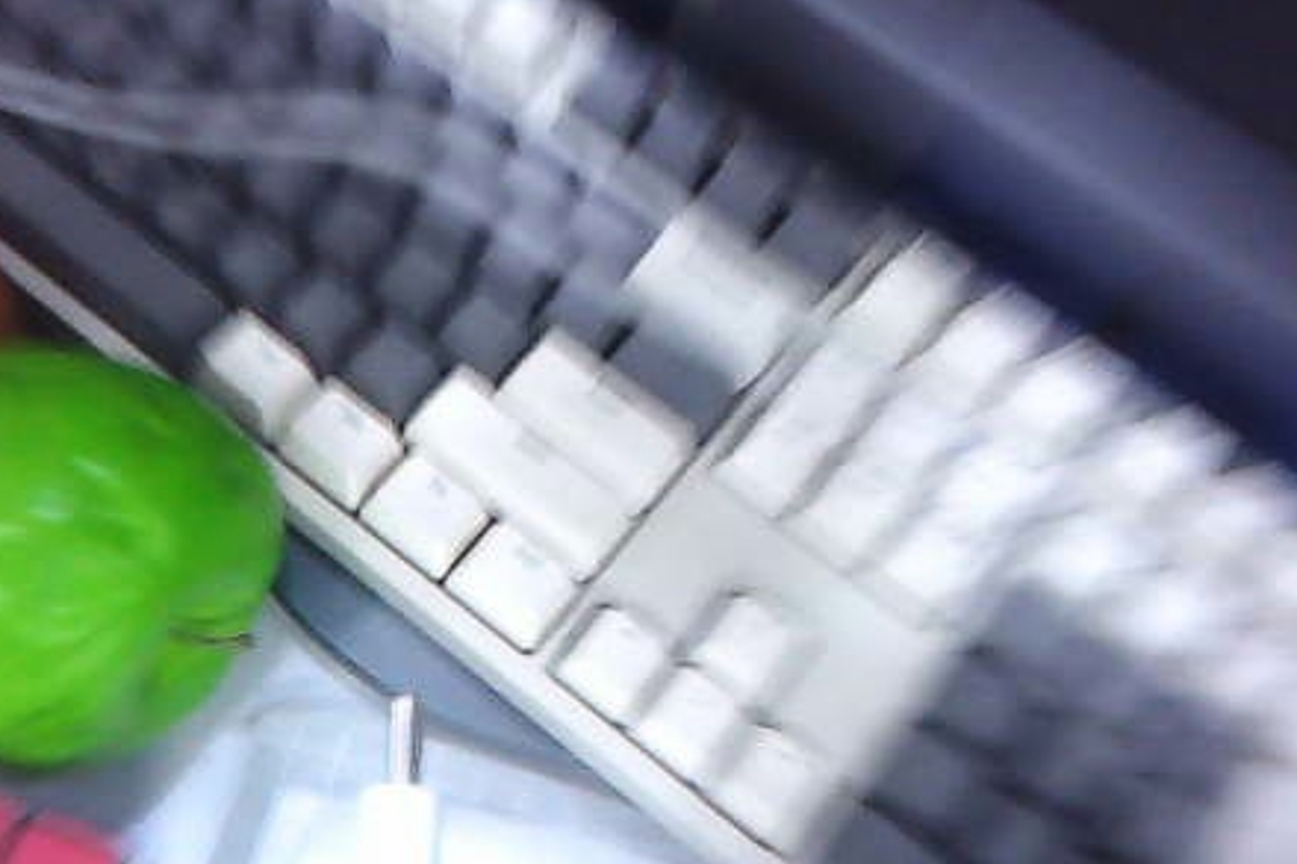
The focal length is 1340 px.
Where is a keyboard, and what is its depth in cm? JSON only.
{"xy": [1012, 679], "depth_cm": 27.2}
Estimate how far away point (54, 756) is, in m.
0.24
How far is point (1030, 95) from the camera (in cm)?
28.1
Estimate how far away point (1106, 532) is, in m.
0.28
